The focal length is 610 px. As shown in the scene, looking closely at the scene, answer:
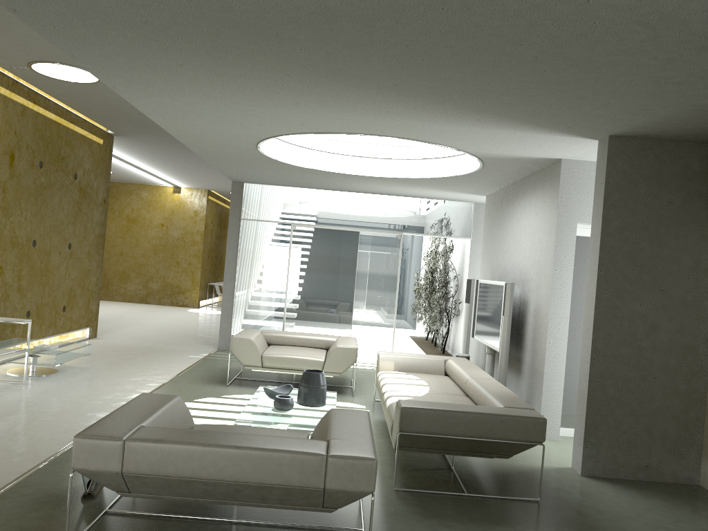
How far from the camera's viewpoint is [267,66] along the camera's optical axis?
12.6 ft

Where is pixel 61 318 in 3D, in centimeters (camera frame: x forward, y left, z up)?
(867, 414, -75)

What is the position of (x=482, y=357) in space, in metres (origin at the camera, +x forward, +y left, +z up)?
(8.40, -1.77, -1.26)

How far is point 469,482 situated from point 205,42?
345cm

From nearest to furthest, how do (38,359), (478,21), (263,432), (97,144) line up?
(478,21) → (263,432) → (38,359) → (97,144)

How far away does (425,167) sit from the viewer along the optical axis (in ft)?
25.4

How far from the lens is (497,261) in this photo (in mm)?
8048

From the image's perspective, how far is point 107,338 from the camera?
9.99m

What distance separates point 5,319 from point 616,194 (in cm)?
589

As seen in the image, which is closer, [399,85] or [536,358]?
[399,85]

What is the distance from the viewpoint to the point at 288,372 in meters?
7.07

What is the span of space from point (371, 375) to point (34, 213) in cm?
487

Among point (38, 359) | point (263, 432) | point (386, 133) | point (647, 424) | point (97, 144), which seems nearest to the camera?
point (263, 432)

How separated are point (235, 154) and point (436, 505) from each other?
15.6 ft

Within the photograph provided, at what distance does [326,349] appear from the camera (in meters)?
7.85

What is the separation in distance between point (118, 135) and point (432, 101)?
23.5 feet

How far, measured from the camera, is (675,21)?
273 centimetres

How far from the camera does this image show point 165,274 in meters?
16.9

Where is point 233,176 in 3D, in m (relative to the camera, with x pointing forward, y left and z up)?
(9.24, 1.82, 1.34)

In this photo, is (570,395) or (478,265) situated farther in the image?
(478,265)

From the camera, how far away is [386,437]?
5.48 metres

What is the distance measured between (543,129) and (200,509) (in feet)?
12.1

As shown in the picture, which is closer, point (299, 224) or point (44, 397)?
point (44, 397)
